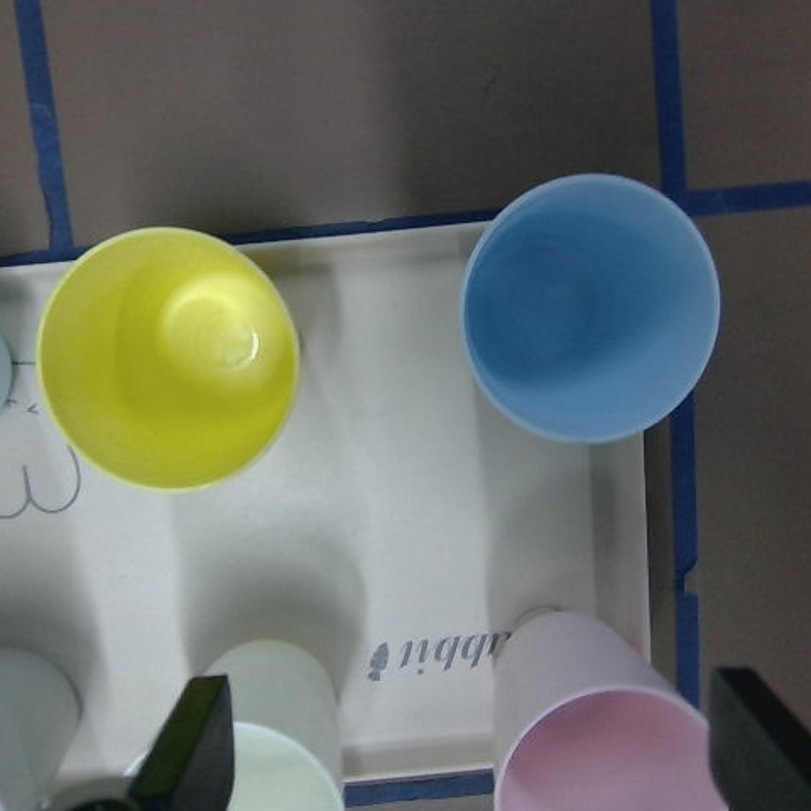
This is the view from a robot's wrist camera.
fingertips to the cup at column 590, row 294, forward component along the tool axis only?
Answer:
The cup at column 590, row 294: 6.2 in.
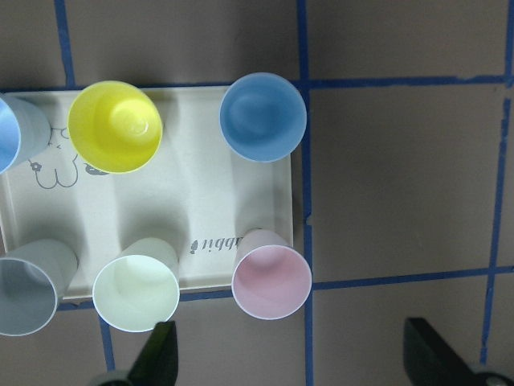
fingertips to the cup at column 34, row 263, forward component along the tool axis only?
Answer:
The cup at column 34, row 263: 5.2 in.
